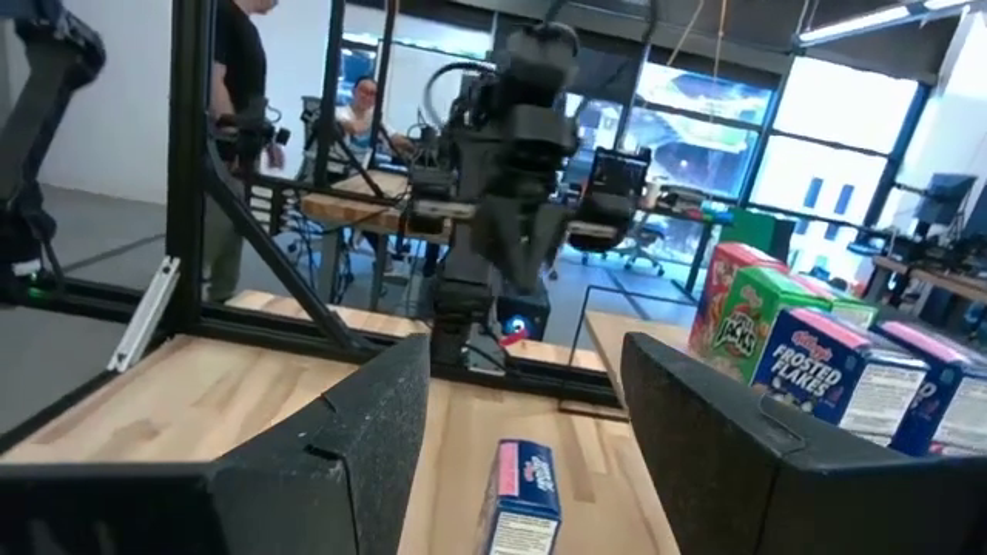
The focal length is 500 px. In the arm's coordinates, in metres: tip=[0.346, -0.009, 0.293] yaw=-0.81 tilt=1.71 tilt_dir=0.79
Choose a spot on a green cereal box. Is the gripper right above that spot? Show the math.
Green cereal box: at (765, 292)
Where the gripper would land: below the picture
Error right in the picture ≈ 0.220 m
Error up in the picture ≈ 0.286 m
Picture right, in the arm's axes = (cos(yaw), sin(yaw)) = (cos(-0.81), sin(-0.81)) = (0.689, -0.724)
Picture up, in the arm's axes = (-sin(yaw), cos(yaw)) = (0.724, 0.689)
Move = error right · picture right + error up · picture up = 0.220 · (0.689, -0.724) + 0.286 · (0.724, 0.689) = (0.359, 0.038) m
New position = tip + move = (0.346, -0.009) + (0.359, 0.038) = (0.705, 0.029) m
Distance to move = √(0.359² + 0.038²) = 0.361 m
Lined up (within 0.02 m)? 0.361 ≥ 0.02, so no
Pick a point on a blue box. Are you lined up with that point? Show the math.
Blue box: at (944, 424)
Where the gripper would land: below the picture
Error right in the picture ≈ 0.268 m
Error up in the picture ≈ 0.157 m
Picture right, in the arm's axes = (cos(yaw), sin(yaw)) = (cos(-0.81), sin(-0.81)) = (0.689, -0.724)
Picture up, in the arm's axes = (-sin(yaw), cos(yaw)) = (0.724, 0.689)
Move = error right · picture right + error up · picture up = 0.268 · (0.689, -0.724) + 0.157 · (0.724, 0.689) = (0.298, -0.086) m
New position = tip + move = (0.346, -0.009) + (0.298, -0.086) = (0.644, -0.095) m
Distance to move = √(0.298² + (-0.086)²) = 0.310 m
Lined up (within 0.02 m)? 0.310 ≥ 0.02, so no
